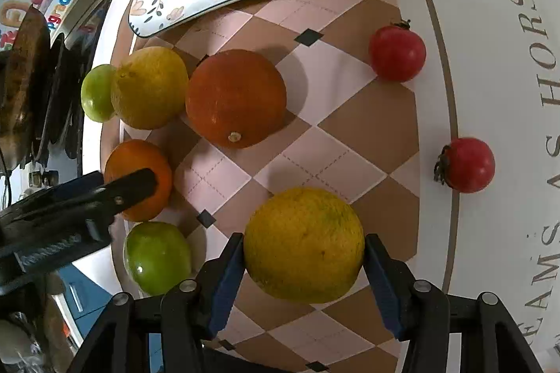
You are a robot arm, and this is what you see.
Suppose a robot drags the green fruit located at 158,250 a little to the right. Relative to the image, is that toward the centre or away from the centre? toward the centre
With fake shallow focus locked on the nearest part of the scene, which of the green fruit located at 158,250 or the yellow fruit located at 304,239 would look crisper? the yellow fruit
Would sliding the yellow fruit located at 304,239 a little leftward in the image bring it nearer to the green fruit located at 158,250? yes
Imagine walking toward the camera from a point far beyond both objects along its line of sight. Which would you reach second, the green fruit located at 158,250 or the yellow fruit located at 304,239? the yellow fruit
